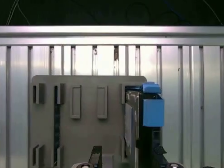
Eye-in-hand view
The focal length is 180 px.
Question: What is the distance between the camera and the spot at pixel (83,101) (cm)?
Answer: 32.0 cm

Question: What is the distance between the camera and the spot at pixel (193,95) (cm)?
Answer: 33.0 cm

Question: What is the distance between the camera and the disk at (152,110) (cm)?
Answer: 17.0 cm

Question: What is the distance between the camera and the spot at pixel (140,74) (cm)?
Answer: 32.9 cm

Question: What is the distance between the camera and the spot at pixel (195,82) (cm)?
Answer: 33.1 cm

Question: What is the distance between the camera and the spot at pixel (16,94) (cm)?
Answer: 33.1 cm

Question: Estimate the distance that separates the disk at (152,110) and the spot at pixel (140,74). Report lengths in cm.
Answer: 16.6 cm

